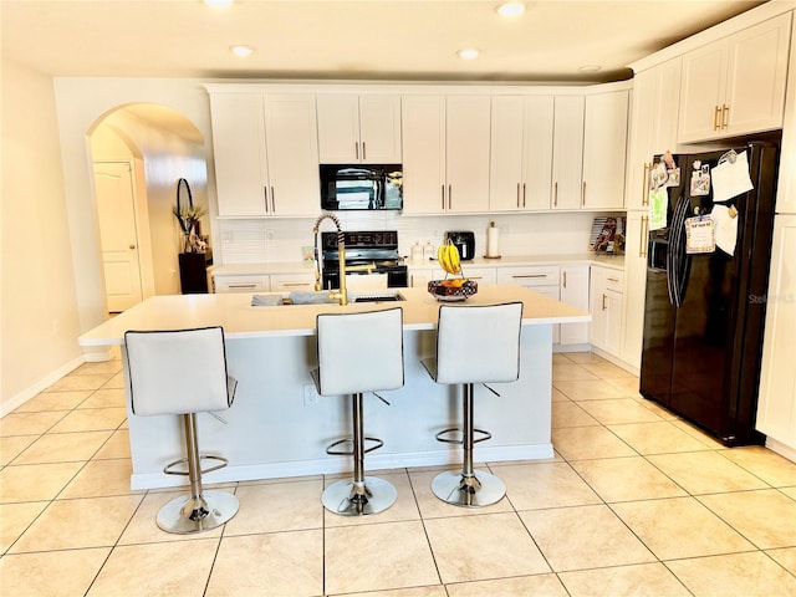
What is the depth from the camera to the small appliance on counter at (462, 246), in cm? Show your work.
Edges: (461, 230), (461, 261)
Real size across the line of sight: about 28.9 cm
Size in the image = 261 - 230 = 31 px
Focal length: about 530 px
Distance = focal length * real size / size in the image = 530 * 28.9 / 31 = 494.1 cm
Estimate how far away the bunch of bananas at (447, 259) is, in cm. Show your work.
Edges: (449, 240), (456, 275)
Real size across the line of sight: about 19.9 cm
Size in the image = sqrt((456 - 449)^2 + (275 - 240)^2) = 36 px
Distance = focal length * real size / size in the image = 530 * 19.9 / 36 = 293.0 cm
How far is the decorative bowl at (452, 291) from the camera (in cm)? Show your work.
Edges: (427, 289), (477, 289)
Real size across the line of sight: about 27.3 cm
Size in the image = 477 - 427 = 50 px
Distance = focal length * real size / size in the image = 530 * 27.3 / 50 = 289.4 cm
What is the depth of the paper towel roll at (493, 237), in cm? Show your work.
Edges: (493, 220), (493, 258)
Real size across the line of sight: about 36.8 cm
Size in the image = 258 - 220 = 38 px
Distance = focal length * real size / size in the image = 530 * 36.8 / 38 = 513.3 cm
